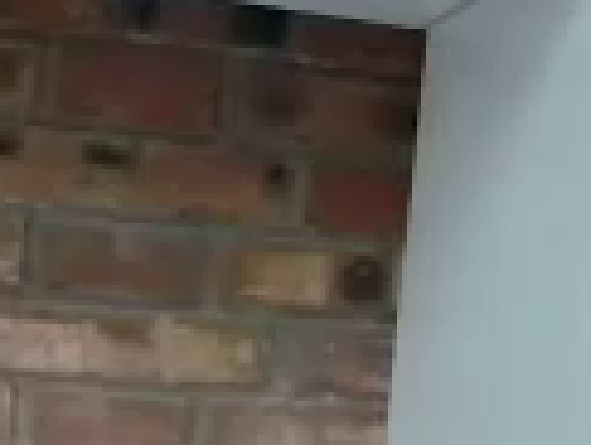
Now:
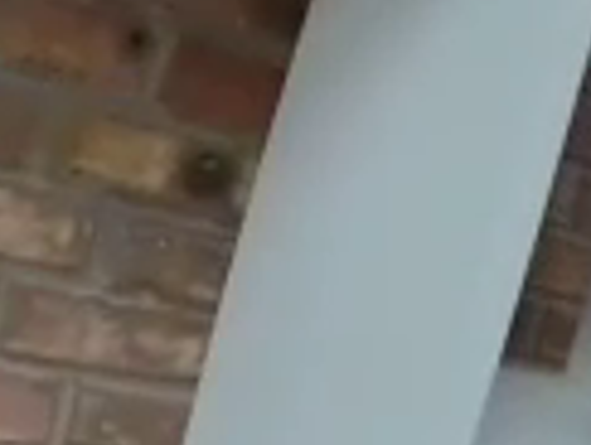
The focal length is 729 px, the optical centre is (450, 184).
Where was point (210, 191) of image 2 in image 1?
[367, 294]
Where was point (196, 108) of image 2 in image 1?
[341, 223]
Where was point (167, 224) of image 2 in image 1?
[334, 330]
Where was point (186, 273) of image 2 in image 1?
[359, 369]
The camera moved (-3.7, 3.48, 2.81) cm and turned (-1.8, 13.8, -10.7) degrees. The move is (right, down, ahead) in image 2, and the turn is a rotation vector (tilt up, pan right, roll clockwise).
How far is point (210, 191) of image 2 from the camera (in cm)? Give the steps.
Match in image 1: (367, 294)
Lens distortion: too large to triangulate
Depth by eye ≈ 46.5 cm
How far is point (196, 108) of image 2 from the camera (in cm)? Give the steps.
Match in image 1: (341, 223)
Lens distortion: too large to triangulate
Depth by eye ≈ 45.3 cm
